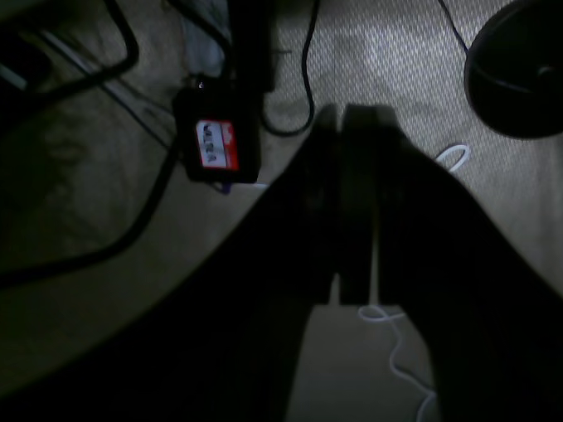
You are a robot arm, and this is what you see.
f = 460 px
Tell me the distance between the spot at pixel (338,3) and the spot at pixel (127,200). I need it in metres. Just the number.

0.474

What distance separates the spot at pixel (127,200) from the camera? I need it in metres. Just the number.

0.809

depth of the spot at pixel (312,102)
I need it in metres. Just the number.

0.652

